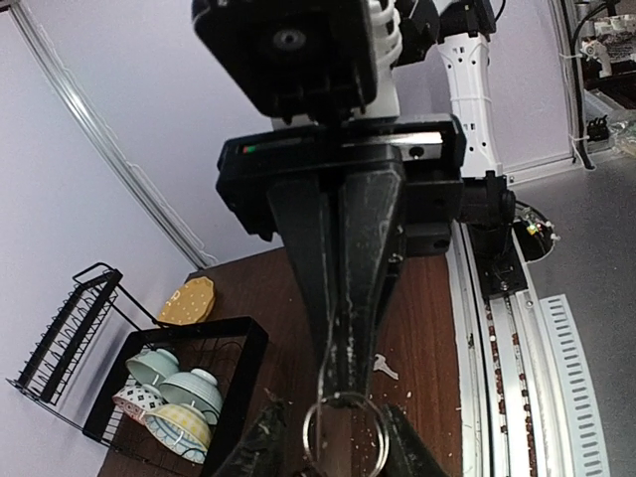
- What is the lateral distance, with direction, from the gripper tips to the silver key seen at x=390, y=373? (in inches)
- Right: 3.1 inches
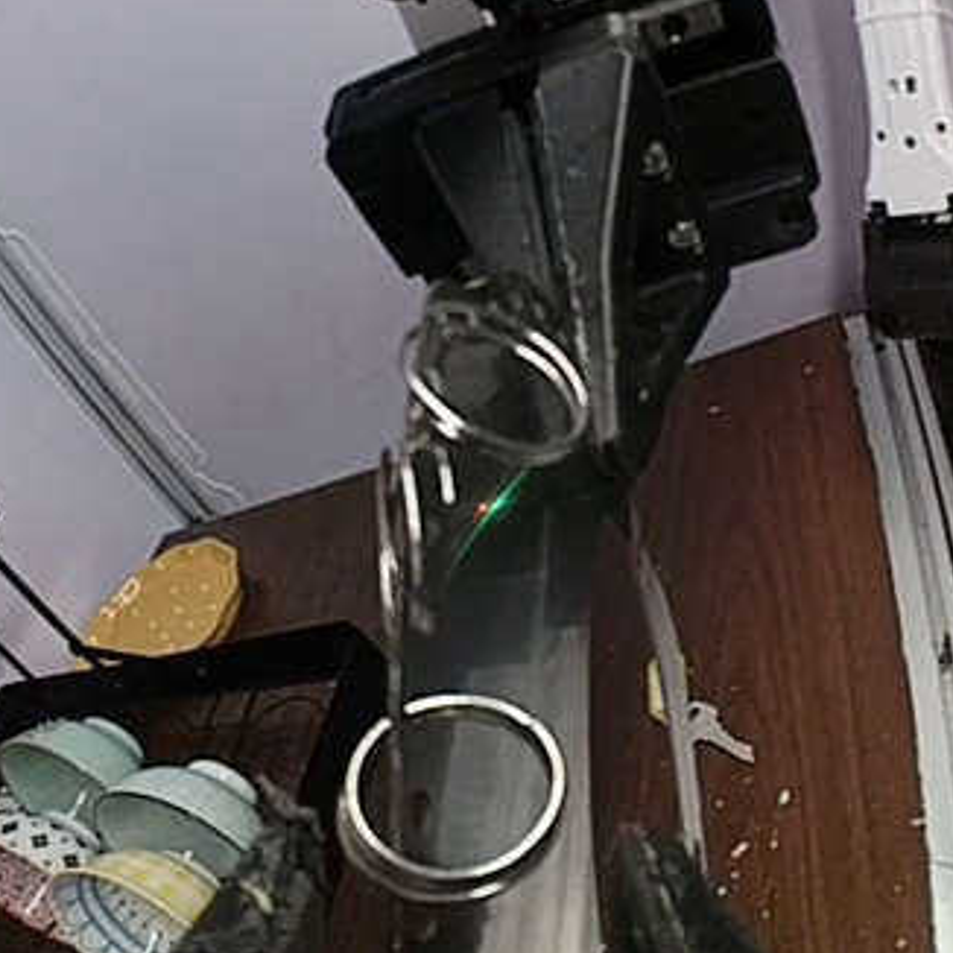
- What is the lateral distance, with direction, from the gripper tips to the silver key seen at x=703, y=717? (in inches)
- Right: 4.9 inches
